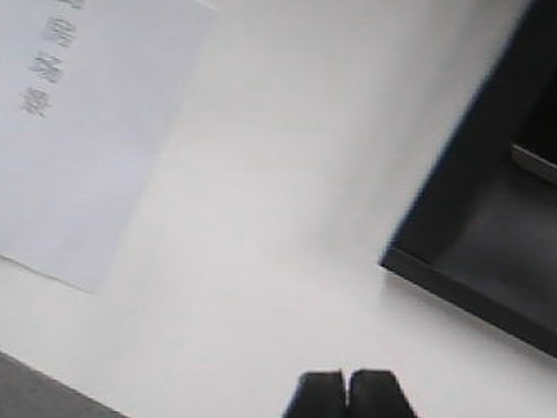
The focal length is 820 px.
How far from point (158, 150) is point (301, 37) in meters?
0.159

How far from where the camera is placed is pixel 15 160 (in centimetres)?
71.5

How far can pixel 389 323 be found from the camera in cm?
68.7

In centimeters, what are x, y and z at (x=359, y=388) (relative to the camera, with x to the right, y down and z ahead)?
(1.1, 2.5, 11.2)

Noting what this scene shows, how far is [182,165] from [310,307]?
161 mm

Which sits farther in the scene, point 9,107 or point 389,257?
point 9,107

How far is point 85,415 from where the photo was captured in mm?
786

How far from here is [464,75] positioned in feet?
1.975

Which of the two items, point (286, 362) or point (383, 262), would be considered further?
point (286, 362)

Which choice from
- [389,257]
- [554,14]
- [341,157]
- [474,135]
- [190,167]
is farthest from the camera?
[190,167]

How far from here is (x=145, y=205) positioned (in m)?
0.722

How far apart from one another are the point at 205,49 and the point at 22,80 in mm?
150

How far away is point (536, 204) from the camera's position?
1.896ft

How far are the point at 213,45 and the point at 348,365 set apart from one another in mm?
292

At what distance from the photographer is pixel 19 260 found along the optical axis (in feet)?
2.498

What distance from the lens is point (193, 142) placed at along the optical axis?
68.8 centimetres

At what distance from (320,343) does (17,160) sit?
298 mm

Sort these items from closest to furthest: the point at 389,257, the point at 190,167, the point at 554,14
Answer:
the point at 554,14 → the point at 389,257 → the point at 190,167

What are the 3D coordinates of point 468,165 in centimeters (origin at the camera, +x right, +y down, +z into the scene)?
(12.6, -2.9, 53.5)

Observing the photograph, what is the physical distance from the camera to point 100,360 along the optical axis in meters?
0.789

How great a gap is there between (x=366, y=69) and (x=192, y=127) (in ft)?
0.508

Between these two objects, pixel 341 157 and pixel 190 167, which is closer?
pixel 341 157

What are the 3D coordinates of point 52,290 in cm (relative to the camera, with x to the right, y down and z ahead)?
(-20.5, 7.5, 77.9)
